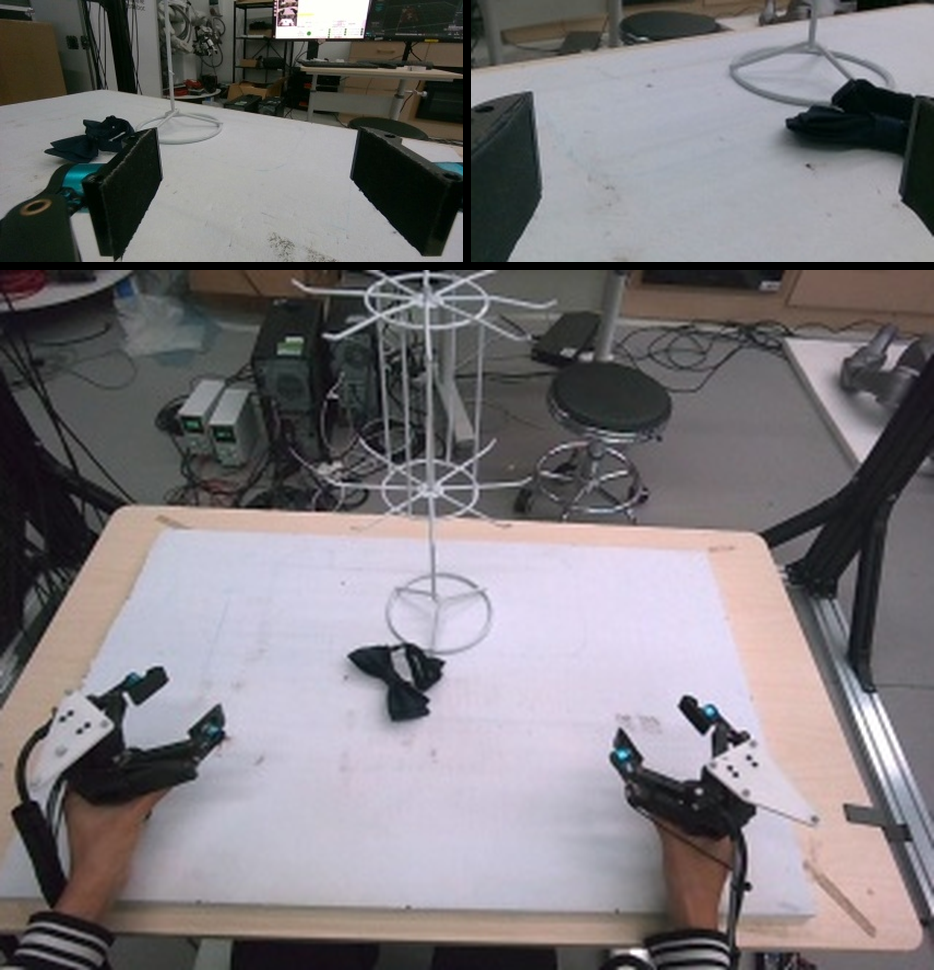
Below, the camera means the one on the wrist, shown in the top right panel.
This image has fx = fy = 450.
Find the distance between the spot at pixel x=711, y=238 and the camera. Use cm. 21 centimeters
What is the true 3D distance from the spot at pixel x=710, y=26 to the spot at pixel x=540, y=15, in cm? 87 centimeters
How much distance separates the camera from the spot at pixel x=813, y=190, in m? 0.25 meters
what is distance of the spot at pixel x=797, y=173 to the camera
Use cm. 26 centimeters
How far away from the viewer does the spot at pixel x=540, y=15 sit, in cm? 185 centimeters
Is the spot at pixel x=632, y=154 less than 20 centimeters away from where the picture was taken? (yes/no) No
